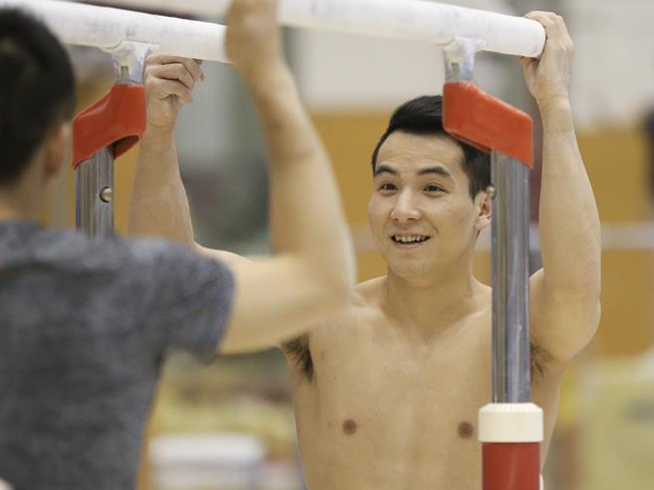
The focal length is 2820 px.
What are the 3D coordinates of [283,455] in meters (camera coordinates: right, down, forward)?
(-0.25, 1.20, 16.06)

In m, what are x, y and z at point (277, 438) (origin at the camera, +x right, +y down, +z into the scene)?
(-0.28, 1.11, 16.15)

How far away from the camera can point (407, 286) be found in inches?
224

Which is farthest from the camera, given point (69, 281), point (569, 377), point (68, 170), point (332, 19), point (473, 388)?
point (569, 377)

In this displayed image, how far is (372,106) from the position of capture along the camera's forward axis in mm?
20054

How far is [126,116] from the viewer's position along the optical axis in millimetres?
4748

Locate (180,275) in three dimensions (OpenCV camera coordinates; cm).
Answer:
(-17, 3, 317)

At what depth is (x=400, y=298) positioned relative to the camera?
572 cm

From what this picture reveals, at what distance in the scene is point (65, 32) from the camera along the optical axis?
13.9 ft

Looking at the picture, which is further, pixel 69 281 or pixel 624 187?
pixel 624 187

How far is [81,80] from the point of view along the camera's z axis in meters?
13.3

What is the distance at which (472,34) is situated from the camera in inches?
171

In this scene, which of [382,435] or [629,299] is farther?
[629,299]

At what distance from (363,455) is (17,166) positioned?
2.37 m

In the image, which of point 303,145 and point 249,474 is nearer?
point 303,145

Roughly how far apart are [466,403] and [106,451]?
2319 mm

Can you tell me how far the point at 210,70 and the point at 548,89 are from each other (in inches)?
538

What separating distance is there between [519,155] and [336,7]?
0.63 meters

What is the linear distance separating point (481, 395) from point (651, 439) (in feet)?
31.2

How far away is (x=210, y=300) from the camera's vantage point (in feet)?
10.5

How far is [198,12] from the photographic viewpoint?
361 centimetres

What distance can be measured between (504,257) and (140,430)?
1185mm

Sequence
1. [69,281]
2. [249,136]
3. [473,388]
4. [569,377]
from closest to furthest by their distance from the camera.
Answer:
[69,281]
[473,388]
[569,377]
[249,136]
